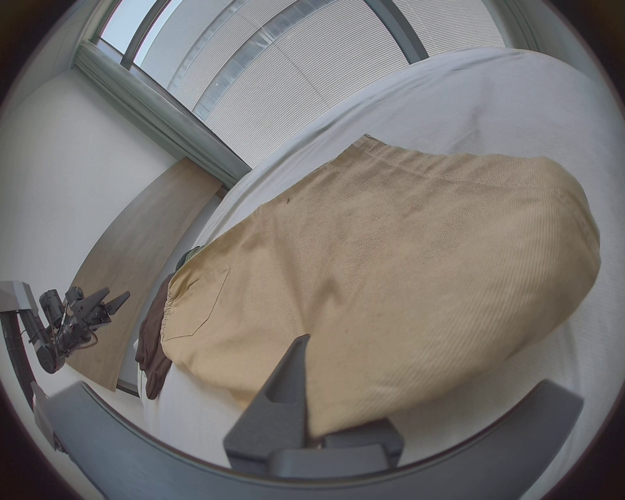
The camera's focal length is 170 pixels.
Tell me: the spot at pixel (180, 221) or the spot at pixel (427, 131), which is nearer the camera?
spot at pixel (427, 131)
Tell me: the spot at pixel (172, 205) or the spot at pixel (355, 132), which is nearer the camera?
spot at pixel (355, 132)
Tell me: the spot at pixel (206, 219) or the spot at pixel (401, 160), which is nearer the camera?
spot at pixel (401, 160)
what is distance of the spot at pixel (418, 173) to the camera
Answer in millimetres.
105
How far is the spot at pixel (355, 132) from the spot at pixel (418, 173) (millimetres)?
212
